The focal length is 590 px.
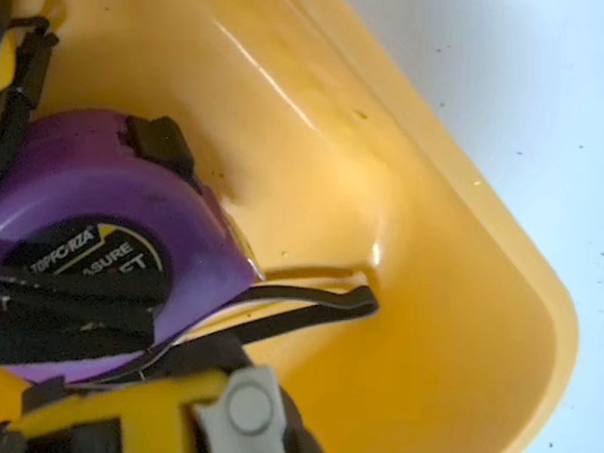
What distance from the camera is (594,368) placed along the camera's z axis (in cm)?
31.7

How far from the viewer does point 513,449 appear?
0.186 metres

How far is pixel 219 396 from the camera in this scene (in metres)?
0.087

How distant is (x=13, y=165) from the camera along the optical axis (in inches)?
4.91

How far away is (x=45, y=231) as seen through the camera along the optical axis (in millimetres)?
127

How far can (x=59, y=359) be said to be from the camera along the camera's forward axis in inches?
5.41

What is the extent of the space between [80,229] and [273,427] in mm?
68

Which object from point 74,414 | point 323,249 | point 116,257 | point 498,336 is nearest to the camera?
point 74,414

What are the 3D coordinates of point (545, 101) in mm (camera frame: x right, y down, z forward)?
(75, -39, 211)

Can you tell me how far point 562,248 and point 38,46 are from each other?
0.210m

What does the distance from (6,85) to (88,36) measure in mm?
32

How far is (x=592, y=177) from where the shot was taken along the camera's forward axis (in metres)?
0.240

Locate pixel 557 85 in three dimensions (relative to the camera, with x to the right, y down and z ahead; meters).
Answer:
(0.078, -0.044, 0.208)

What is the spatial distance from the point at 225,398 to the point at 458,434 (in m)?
0.121

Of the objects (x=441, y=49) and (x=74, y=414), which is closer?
(x=74, y=414)

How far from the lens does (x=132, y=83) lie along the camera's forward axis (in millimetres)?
150

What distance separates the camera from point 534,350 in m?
0.173

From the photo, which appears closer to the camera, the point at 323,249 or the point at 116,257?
the point at 116,257

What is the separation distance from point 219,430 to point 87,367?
7.9cm

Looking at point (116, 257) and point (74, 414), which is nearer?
point (74, 414)

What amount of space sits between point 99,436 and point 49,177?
0.196 ft

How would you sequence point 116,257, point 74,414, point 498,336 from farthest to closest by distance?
point 498,336 > point 116,257 > point 74,414

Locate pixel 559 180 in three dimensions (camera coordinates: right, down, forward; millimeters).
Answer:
(87, -17, 235)
